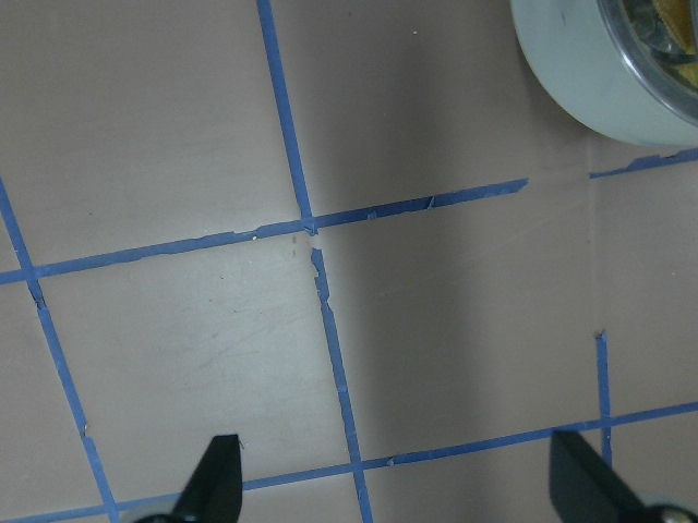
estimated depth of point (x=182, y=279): 17.1 inches
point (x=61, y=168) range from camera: 16.0 inches
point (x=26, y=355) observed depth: 17.6 inches
